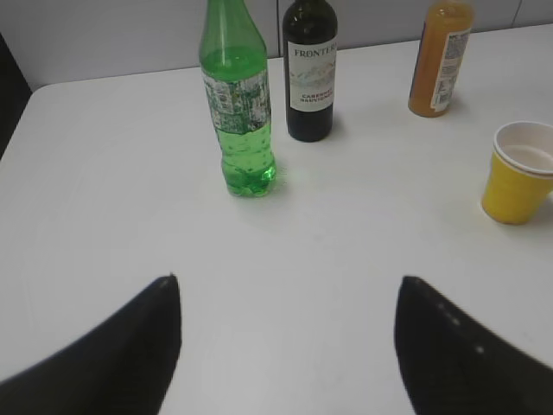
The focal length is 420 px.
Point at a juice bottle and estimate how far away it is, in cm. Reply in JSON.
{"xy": [450, 17], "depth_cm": 49.8}
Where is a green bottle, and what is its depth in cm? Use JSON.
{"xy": [233, 51], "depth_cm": 36.6}
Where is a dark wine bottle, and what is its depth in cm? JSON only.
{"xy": [309, 23], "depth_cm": 43.8}
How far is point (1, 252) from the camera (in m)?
0.45
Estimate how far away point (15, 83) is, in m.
0.74
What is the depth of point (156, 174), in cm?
53.2
